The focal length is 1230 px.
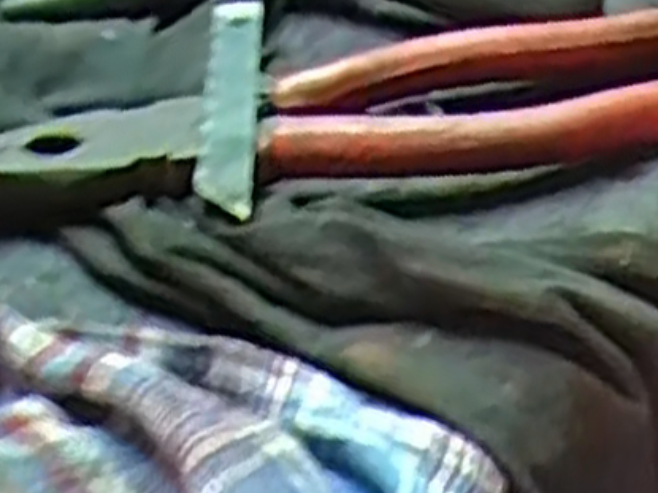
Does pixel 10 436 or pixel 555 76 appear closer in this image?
pixel 10 436

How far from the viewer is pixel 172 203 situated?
0.948 ft

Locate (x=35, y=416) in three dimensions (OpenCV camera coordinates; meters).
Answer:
(-0.053, 0.031, 0.225)

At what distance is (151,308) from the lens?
10.71 inches

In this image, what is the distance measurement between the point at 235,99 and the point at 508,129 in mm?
66

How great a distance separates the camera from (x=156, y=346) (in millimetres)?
244

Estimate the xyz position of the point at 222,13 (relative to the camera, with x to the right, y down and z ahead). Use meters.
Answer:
(-0.028, -0.063, 0.336)

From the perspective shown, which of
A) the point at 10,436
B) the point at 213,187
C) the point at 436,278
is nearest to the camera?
the point at 10,436

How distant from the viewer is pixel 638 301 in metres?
0.262

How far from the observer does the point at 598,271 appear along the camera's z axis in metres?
0.262

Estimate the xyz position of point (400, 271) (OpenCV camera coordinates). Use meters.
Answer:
(0.015, 0.005, 0.251)

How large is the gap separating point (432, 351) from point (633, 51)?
0.135m

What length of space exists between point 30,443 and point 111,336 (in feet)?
0.111

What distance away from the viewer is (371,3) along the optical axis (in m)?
0.375

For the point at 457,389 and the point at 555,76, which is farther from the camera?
the point at 555,76

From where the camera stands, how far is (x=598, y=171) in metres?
0.304

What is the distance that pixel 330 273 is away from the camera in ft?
0.841

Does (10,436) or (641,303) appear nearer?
(10,436)

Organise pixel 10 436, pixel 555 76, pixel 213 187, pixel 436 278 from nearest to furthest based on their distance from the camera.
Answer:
1. pixel 10 436
2. pixel 436 278
3. pixel 213 187
4. pixel 555 76

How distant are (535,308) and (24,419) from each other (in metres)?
0.102

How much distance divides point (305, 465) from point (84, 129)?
12.1 centimetres

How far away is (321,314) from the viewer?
0.258 meters
